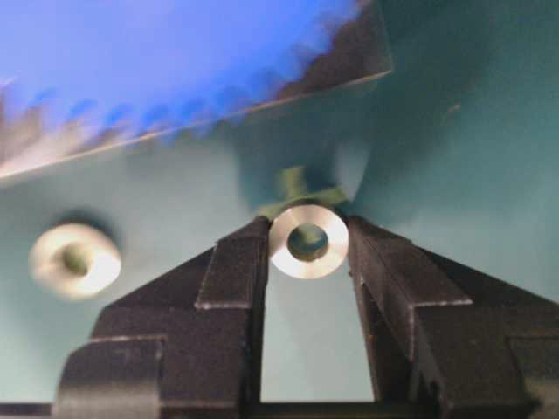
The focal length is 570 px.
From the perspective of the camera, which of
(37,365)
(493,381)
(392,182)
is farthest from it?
(37,365)

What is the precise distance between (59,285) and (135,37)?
115 mm

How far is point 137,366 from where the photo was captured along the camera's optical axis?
7.8 centimetres

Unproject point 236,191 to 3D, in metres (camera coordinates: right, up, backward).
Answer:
(-0.012, 0.008, -0.173)

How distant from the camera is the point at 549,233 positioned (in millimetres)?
174

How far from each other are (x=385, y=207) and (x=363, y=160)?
0.055 ft

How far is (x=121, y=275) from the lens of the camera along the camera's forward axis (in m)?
0.187

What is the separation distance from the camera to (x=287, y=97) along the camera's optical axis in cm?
13.9

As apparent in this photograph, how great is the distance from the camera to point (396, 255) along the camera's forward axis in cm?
12.4

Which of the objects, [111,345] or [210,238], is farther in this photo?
[210,238]

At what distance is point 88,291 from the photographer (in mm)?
187

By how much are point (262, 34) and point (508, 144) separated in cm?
10.0

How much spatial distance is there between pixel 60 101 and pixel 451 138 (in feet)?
0.358

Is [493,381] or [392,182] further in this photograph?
[392,182]

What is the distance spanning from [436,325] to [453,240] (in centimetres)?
9.4

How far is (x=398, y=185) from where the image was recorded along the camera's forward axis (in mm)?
170

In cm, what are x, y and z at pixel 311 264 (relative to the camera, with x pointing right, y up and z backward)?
(1.1, -1.4, -17.1)

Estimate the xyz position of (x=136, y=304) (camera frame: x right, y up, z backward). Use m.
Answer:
(-0.023, -0.014, -0.095)

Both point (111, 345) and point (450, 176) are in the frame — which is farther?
point (450, 176)

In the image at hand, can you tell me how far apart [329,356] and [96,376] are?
0.130 m

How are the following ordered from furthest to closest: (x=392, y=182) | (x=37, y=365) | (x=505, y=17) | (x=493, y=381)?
(x=37, y=365) > (x=392, y=182) > (x=505, y=17) > (x=493, y=381)

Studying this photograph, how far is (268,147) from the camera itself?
0.167 m

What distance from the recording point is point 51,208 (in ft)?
0.585
